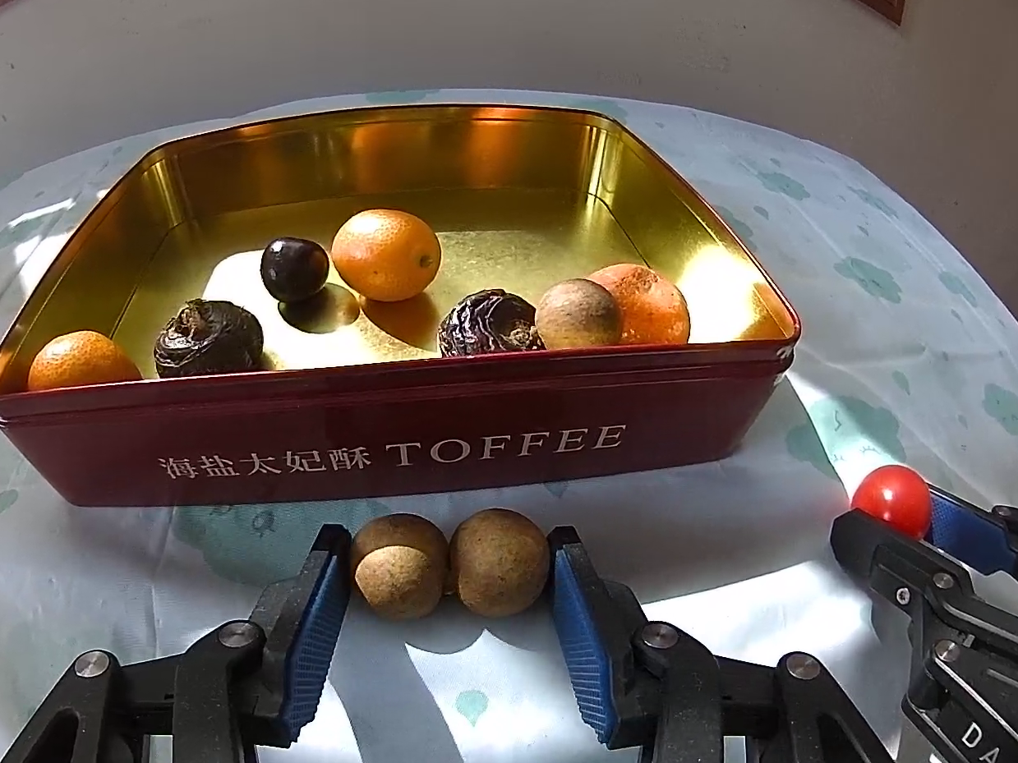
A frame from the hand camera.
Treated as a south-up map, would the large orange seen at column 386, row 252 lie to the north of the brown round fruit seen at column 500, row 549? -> no
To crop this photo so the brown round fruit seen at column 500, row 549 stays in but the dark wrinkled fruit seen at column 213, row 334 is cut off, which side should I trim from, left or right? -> left
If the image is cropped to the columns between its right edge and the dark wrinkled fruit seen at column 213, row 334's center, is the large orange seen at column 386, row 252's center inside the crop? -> yes
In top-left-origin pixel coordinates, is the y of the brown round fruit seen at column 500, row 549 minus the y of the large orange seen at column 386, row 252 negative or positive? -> positive
